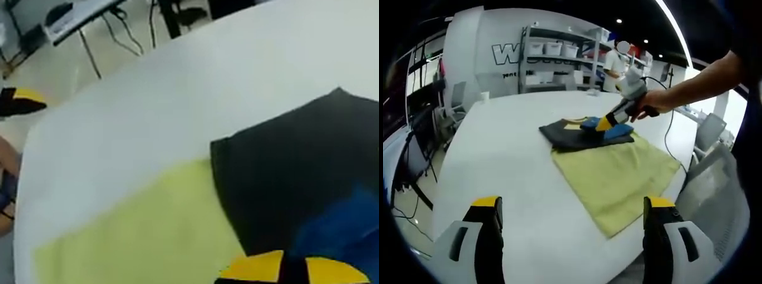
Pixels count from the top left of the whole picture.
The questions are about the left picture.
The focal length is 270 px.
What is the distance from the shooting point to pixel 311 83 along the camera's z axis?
264 mm

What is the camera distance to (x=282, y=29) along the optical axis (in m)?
0.38

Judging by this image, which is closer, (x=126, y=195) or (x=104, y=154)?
(x=126, y=195)

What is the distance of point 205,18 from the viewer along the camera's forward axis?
2.86 m

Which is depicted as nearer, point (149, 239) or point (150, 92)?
point (149, 239)

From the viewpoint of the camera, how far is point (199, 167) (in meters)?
0.24

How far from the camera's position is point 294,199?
175 mm

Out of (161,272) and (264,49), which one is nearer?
(161,272)

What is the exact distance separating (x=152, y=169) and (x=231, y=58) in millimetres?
199

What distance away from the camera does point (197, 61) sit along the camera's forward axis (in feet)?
1.29

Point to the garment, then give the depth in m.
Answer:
(374, 184), 0.156 m

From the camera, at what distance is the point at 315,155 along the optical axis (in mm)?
191

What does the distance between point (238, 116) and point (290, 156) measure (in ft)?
0.28

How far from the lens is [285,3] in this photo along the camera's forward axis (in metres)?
0.48

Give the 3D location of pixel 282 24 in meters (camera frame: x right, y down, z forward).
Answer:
(0.148, -0.202, 0.401)

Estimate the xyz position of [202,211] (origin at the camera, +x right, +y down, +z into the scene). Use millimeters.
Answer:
(8, 54, 205)

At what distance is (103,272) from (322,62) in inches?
12.98

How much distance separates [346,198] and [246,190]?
0.07 meters
